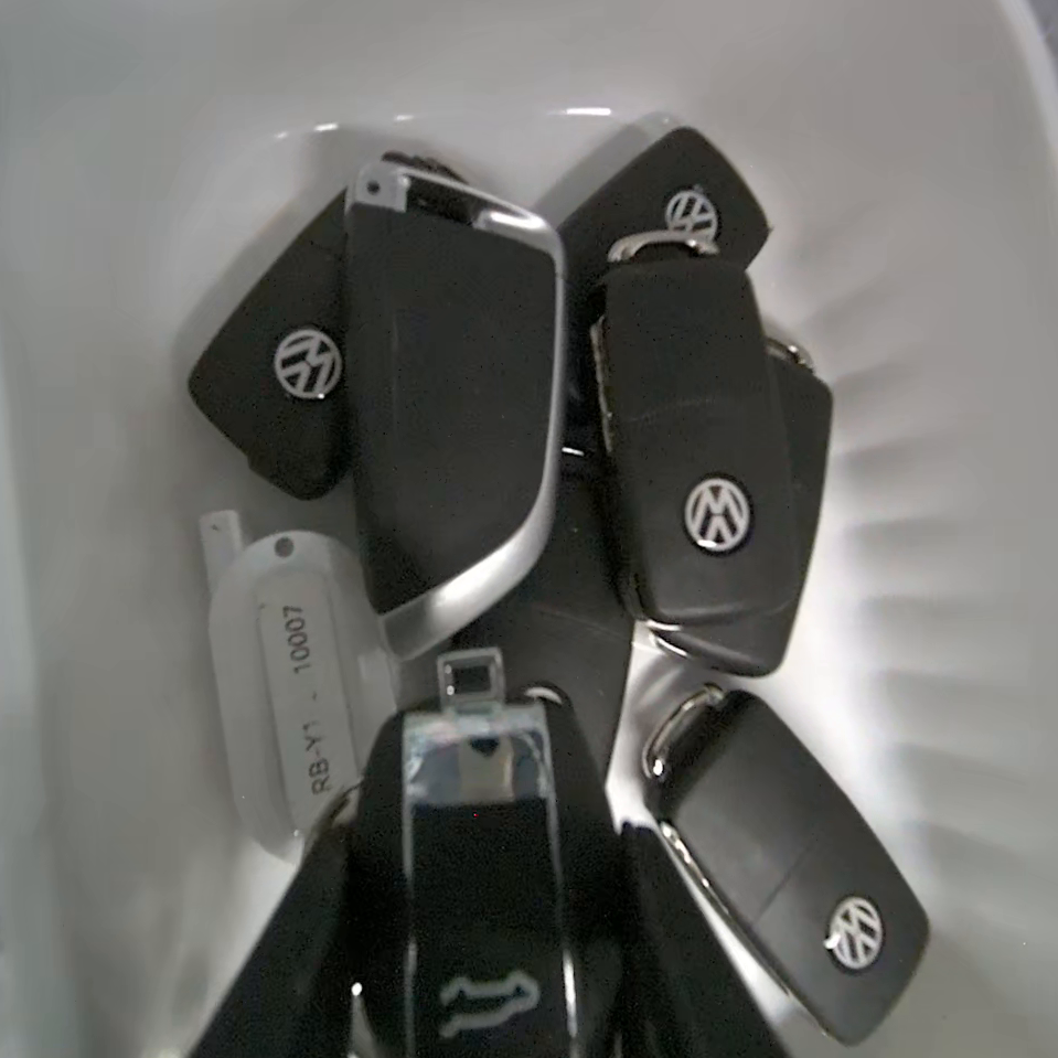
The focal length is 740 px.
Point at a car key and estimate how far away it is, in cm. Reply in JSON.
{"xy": [482, 922], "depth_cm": 7.8}
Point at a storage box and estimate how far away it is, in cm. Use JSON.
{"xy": [965, 294], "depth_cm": 13.8}
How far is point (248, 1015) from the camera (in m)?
0.064
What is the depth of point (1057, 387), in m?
0.124
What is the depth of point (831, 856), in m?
0.148
